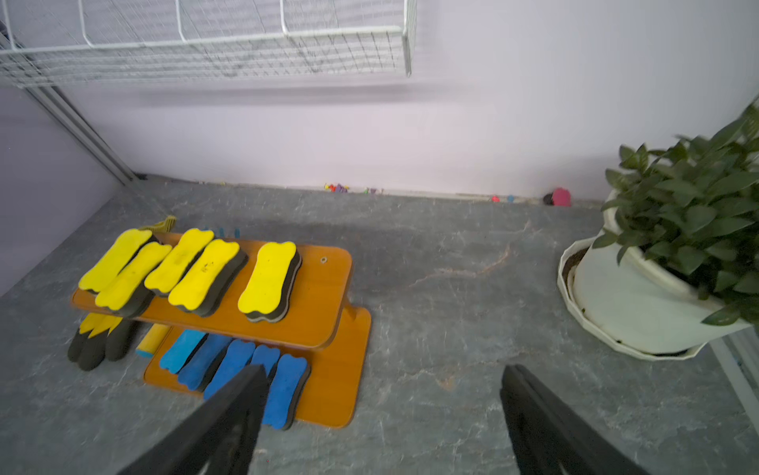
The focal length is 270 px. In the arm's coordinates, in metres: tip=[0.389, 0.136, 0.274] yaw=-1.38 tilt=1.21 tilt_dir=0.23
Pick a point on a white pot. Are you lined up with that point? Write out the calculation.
White pot: pixel (640, 312)
Going straight down, the gripper lands at: (407, 456)
Error right in the picture ≈ 0.250 m
Error up in the picture ≈ 0.102 m
Picture right, in the arm's axes = (cos(yaw), sin(yaw)) = (cos(-1.38), sin(-1.38)) = (0.190, -0.982)
Picture up, in the arm's axes = (-sin(yaw), cos(yaw)) = (0.982, 0.190)
Move = error right × picture right + error up × picture up = 0.250 × (0.190, -0.982) + 0.102 × (0.982, 0.190) = (0.148, -0.226) m
New position = tip + move = (0.389, 0.136) + (0.148, -0.226) = (0.537, -0.090) m
Distance to move = √(0.148² + (-0.226)²) = 0.270 m
Lined up (within 0.02 m)? 0.270 ≥ 0.02, so no
